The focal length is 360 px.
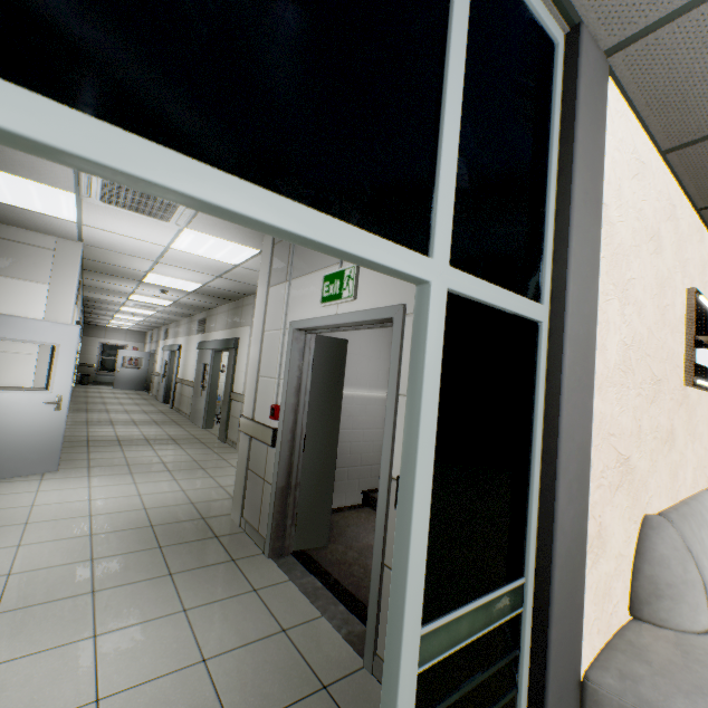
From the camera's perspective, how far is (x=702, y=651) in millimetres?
1555

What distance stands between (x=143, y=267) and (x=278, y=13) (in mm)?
6631

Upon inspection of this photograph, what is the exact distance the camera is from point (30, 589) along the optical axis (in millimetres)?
2522

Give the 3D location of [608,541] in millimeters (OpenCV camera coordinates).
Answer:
(1258, 926, 1771)

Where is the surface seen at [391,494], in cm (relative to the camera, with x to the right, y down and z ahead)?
(22, 84, 214)

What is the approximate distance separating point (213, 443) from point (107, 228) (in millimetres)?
4785

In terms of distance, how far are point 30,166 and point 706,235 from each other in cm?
608

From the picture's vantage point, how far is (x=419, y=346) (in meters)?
1.07

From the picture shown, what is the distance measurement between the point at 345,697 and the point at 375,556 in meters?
0.68

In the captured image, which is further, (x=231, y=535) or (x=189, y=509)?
(x=189, y=509)

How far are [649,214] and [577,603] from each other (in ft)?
7.20

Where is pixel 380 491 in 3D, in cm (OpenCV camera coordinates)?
(16, 84, 218)

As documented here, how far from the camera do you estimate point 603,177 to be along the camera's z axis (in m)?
1.66

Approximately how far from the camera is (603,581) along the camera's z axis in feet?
5.70

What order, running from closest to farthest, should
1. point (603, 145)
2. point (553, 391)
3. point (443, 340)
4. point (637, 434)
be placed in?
point (443, 340) → point (553, 391) → point (603, 145) → point (637, 434)

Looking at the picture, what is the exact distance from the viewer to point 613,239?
1.82 meters

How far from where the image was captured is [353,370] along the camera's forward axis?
15.8ft

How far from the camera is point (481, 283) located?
1.21 meters

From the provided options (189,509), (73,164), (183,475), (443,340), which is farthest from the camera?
(183,475)

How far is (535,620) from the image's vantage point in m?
1.40

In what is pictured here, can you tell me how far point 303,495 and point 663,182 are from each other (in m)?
3.74

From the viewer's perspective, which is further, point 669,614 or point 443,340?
point 669,614

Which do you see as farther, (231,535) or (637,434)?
(231,535)
